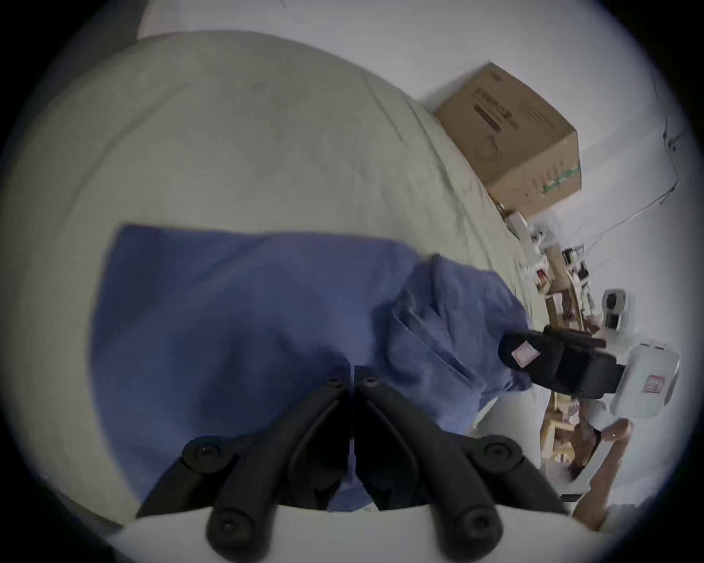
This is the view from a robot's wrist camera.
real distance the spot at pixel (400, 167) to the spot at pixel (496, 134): 75 centimeters.
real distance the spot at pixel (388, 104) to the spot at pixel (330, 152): 41 centimeters.
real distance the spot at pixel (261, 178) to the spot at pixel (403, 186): 19 centimeters.
